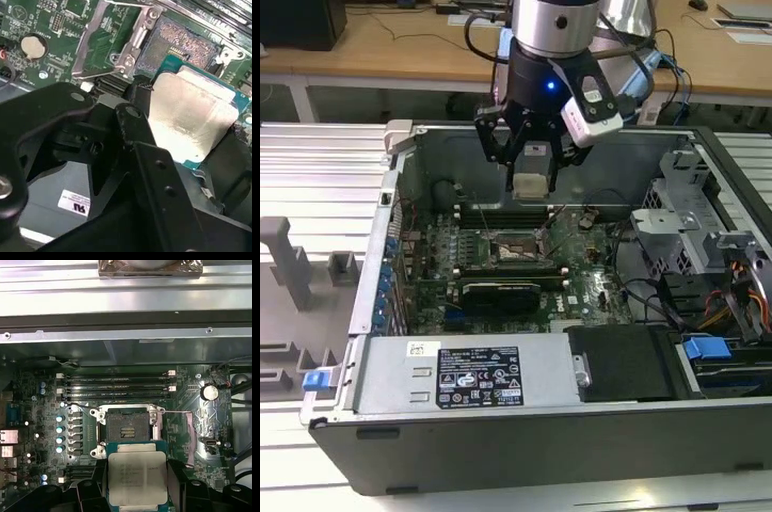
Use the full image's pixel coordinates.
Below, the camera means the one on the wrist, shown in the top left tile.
**Please estimate how far the thin silver-grey metal cpu cover near (141, 31) lies from the surface at (101, 241). A rough figure will do. Reply in plain English.**
My estimate is 211 mm.

**Please estimate how far the surface at (108, 217) lies from the surface at (228, 107). A rough figure will do. Reply in plain English.**
My estimate is 86 mm.

**Please estimate how far the surface at (60, 117) lies from the surface at (62, 153). A rough figure will do. Reply in plain English.**
My estimate is 15 mm.

